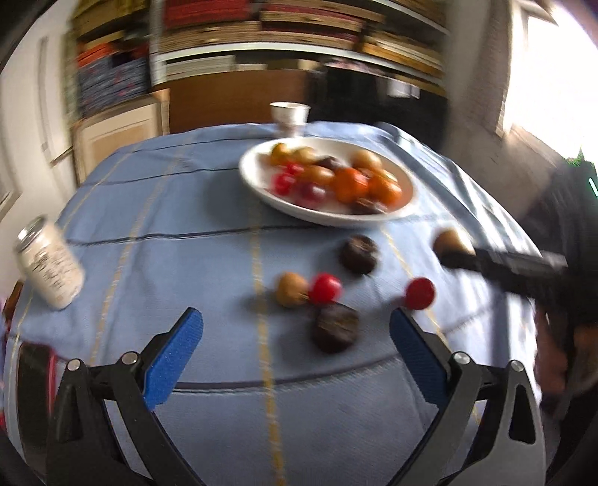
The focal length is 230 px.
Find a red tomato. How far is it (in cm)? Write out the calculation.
Location: (326, 289)
Endpoints: (309, 285), (340, 295)
Size in the image = sqrt((340 - 309)**2 + (295 - 285)**2) = 33 px
Physical size ~ 2.7 cm
Depth = focal length * physical size / size in the image = 230 * 2.7 / 33 = 18.8 cm
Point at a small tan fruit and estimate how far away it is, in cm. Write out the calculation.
Location: (291, 289)
Endpoints: (290, 307), (293, 272)
Size in the image = sqrt((293 - 290)**2 + (307 - 272)**2) = 35 px
Physical size ~ 2.9 cm
Depth = focal length * physical size / size in the image = 230 * 2.9 / 35 = 19.1 cm
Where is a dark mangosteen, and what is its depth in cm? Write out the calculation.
Location: (359, 253)
Endpoints: (345, 240), (374, 269)
Size in the image = sqrt((374 - 345)**2 + (269 - 240)**2) = 41 px
Physical size ~ 4.0 cm
Depth = focal length * physical size / size in the image = 230 * 4.0 / 41 = 22.4 cm
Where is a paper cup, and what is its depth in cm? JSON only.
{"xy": [289, 116], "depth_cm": 43.8}
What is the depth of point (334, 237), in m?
0.258
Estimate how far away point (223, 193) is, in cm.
31.0
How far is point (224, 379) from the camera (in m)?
0.142
